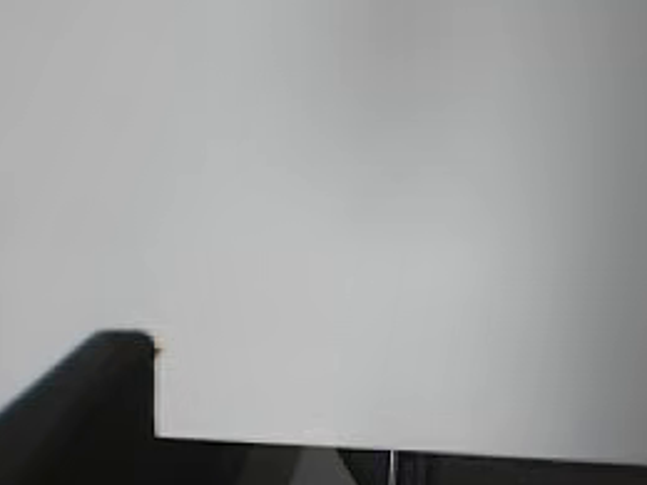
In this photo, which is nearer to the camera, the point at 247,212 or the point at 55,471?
the point at 55,471

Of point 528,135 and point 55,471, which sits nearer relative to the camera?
point 55,471

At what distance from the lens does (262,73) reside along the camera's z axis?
27.7cm

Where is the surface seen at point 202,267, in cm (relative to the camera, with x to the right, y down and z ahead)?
(-2.7, 0.6, 28.8)

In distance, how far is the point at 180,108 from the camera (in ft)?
0.92

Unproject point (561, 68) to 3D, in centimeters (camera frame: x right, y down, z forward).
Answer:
(5.3, -3.9, 26.7)

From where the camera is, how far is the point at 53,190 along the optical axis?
289mm

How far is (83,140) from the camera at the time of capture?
286 millimetres

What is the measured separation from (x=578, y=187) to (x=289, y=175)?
0.216ft

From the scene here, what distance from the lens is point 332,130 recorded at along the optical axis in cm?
27.7

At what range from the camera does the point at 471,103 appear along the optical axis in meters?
0.27

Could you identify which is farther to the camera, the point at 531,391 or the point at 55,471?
the point at 531,391

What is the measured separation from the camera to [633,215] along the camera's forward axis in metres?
0.27

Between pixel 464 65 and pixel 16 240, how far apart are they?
0.360ft

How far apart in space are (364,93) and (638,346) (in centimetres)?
8.6

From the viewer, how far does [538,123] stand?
0.27 m

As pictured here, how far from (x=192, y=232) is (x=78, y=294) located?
0.099 feet

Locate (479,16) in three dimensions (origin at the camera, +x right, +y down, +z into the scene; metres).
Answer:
(0.034, -0.050, 0.267)

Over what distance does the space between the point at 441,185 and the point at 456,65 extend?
0.03 metres

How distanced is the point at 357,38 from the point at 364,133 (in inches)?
0.84

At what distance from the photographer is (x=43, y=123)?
28.6cm
